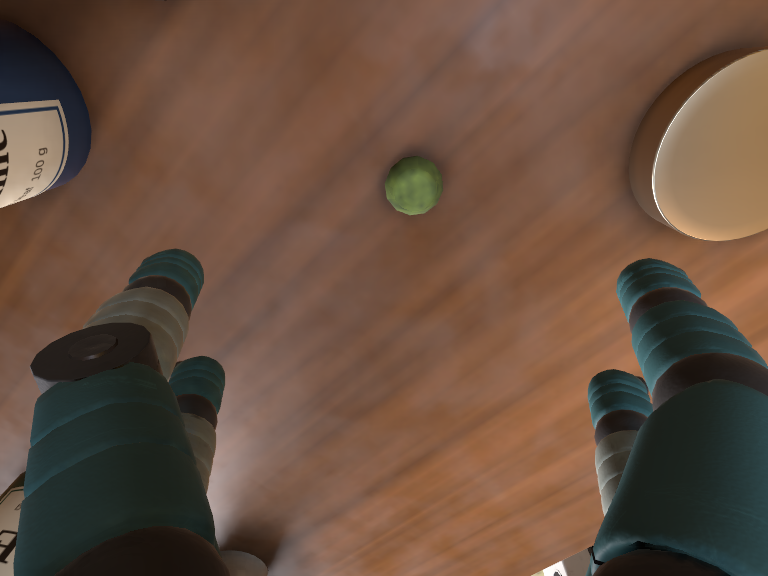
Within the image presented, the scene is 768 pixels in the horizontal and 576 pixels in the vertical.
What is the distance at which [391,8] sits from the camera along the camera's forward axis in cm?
18.5

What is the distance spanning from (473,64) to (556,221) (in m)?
0.093

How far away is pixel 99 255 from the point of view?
0.787 ft

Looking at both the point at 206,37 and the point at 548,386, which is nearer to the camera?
the point at 206,37

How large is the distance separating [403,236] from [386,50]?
0.091 m

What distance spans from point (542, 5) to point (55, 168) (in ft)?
0.766

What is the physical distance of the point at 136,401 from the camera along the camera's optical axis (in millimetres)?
61

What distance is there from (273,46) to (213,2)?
30 millimetres

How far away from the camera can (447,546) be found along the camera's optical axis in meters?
0.362

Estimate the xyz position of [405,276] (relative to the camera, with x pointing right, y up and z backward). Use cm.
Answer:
(1.3, 0.7, -24.5)

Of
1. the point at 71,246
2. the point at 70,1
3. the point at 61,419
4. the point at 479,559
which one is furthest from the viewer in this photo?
the point at 479,559

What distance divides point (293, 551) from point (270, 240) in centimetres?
28.9

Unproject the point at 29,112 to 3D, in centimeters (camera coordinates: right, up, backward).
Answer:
(-14.5, 7.2, -17.1)

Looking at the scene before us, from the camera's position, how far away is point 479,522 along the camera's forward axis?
0.347m

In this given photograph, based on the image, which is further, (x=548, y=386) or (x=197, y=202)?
(x=548, y=386)

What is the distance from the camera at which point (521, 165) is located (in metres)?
0.216

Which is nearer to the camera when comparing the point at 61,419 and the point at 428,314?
the point at 61,419

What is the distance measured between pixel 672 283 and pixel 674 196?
0.132 m

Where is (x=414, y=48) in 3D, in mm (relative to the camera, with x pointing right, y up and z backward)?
(14, 110, -192)

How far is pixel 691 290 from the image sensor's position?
9.7 cm

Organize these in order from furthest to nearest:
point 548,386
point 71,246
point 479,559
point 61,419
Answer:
1. point 479,559
2. point 548,386
3. point 71,246
4. point 61,419

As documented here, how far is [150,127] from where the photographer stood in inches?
8.20

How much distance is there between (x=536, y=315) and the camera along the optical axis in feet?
0.841
